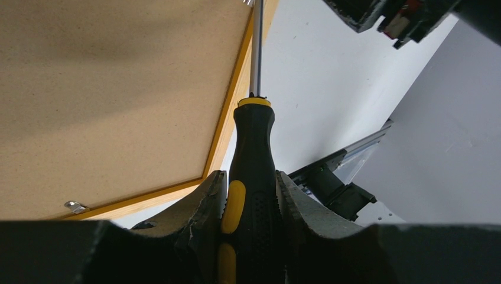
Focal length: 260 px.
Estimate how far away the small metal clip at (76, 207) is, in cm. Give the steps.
Actual size ≈ 1.7 cm
Edge pixels: (66, 202), (84, 212)
Apparent size = √((84 − 66)² + (212 − 202)²) = 21 px
Distance = focal length × actual size ÷ apparent size = 260 × 1.7 ÷ 21 = 21.0 cm
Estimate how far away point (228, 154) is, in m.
0.30
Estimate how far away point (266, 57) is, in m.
0.24
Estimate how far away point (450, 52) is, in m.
0.52
